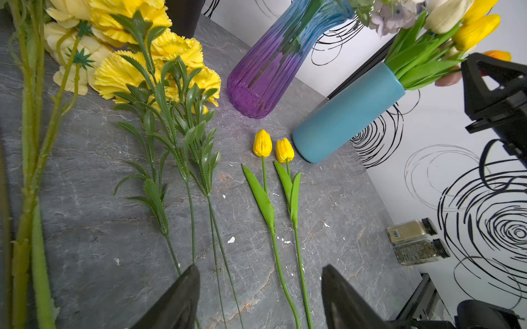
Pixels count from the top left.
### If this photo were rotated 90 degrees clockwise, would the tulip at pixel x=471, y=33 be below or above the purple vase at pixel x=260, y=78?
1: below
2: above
1

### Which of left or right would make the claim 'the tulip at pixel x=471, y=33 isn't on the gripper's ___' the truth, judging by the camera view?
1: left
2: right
1

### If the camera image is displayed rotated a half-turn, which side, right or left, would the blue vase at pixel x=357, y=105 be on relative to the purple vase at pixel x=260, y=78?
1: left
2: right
1

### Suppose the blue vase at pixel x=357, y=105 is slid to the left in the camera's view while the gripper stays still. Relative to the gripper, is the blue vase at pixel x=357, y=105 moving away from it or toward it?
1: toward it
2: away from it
1

